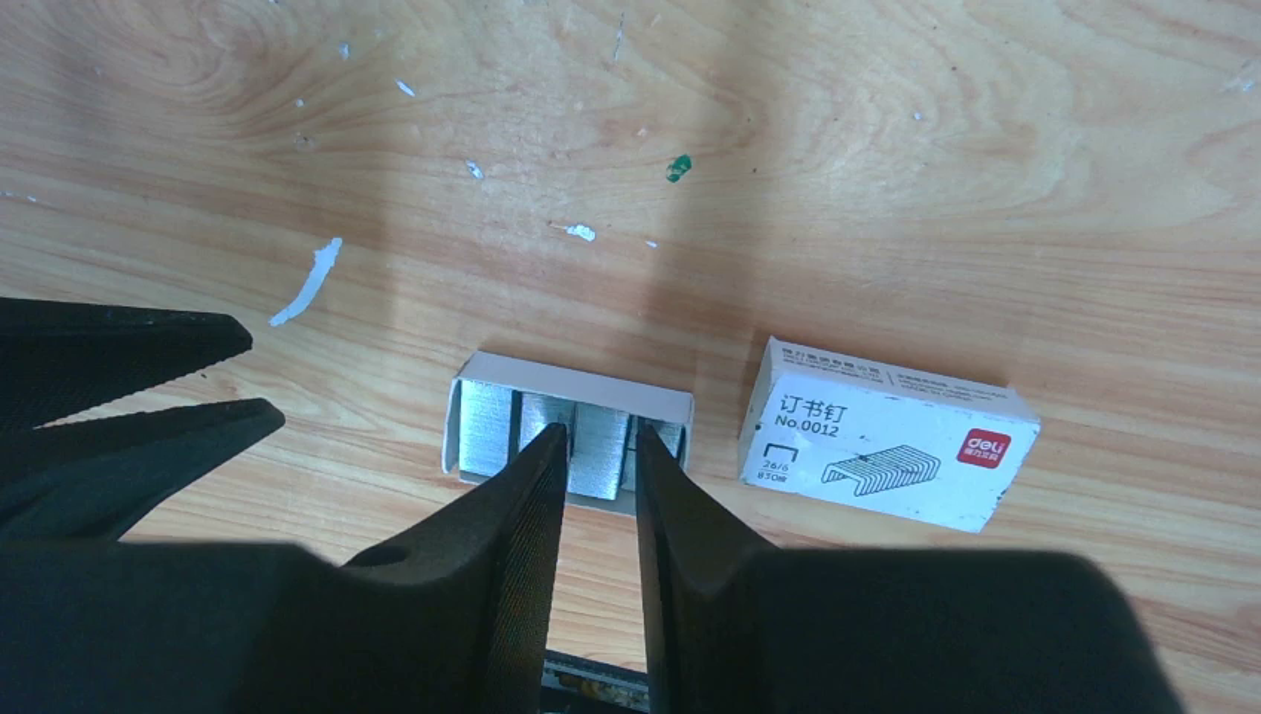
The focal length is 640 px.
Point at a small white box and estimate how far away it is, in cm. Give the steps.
Pixel: (891, 439)
Endpoints: (873, 509), (903, 368)
Span in the image = sqrt((903 - 873)^2 + (509 - 368)^2) = 144 px
True span: about 3.2 cm
Distance from the camera = focal length * true span / span in the image = 640 * 3.2 / 144 = 14.2 cm
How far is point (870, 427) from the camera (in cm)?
13.1
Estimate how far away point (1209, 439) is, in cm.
13.9
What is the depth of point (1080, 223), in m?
0.124
